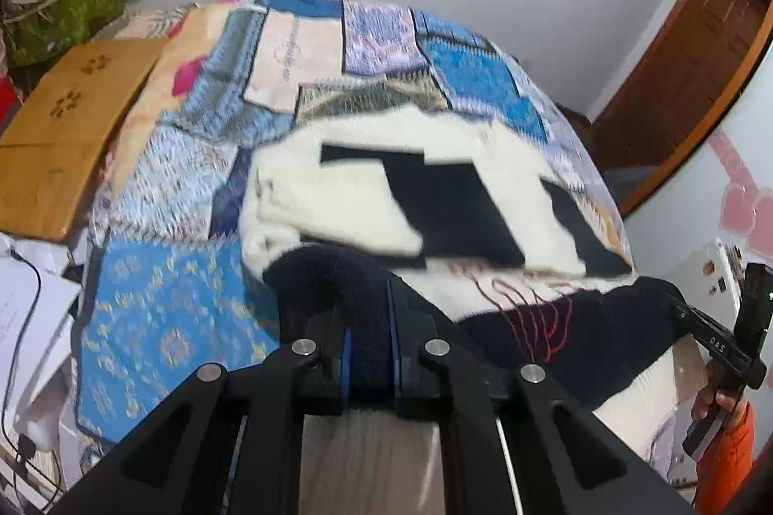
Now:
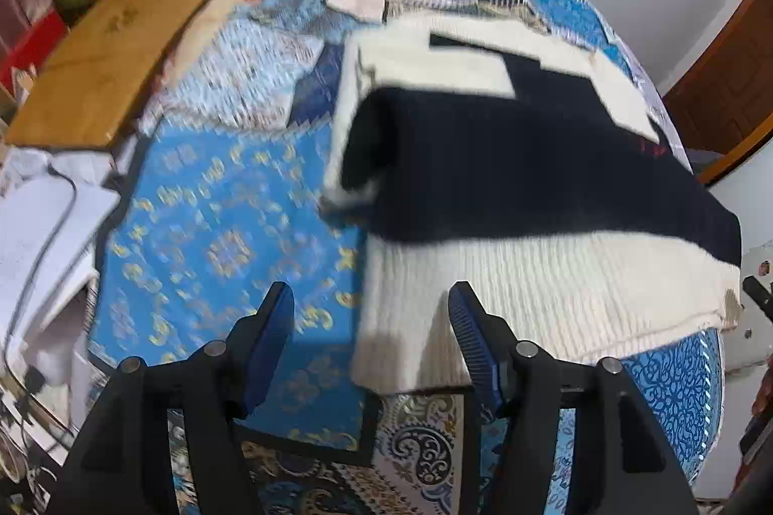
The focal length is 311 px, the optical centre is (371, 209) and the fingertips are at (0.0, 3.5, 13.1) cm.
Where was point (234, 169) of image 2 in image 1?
[171, 277]
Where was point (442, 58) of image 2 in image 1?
[330, 174]
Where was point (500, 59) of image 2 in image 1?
[381, 165]
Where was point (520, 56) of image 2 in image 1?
[405, 153]
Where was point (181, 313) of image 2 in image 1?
[146, 394]
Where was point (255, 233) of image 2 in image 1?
[192, 332]
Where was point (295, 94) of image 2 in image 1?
[214, 207]
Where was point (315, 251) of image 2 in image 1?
[235, 347]
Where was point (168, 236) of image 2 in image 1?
[128, 333]
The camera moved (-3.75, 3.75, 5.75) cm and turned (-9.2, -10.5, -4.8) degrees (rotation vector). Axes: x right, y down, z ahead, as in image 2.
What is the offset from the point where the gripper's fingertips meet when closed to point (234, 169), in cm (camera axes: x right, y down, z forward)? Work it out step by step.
Same point in image 1: (171, 277)
Lens distortion: too large to triangulate
Estimated depth ≈ 21.4 cm
Right of the camera ≈ -10.2 cm
Down from the camera ≈ -3.0 cm
Offset = (right, down, depth) - fingertips = (-10.2, -3.0, 21.4) - (0.0, 3.5, 13.1) = (-10.2, -6.5, 8.3) cm
Would the fingertips close on that exact spot? no
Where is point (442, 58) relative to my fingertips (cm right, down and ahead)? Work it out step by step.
Same point in image 1: (330, 174)
Lens distortion: too large to triangulate
Estimated depth ≈ 20.4 cm
Right of the camera ≈ 5.2 cm
Down from the camera ≈ -11.1 cm
Offset = (right, down, depth) - fingertips = (5.2, -11.1, 20.4) - (0.0, 3.5, 13.1) = (5.2, -14.6, 7.3) cm
Would the fingertips close on that exact spot? no
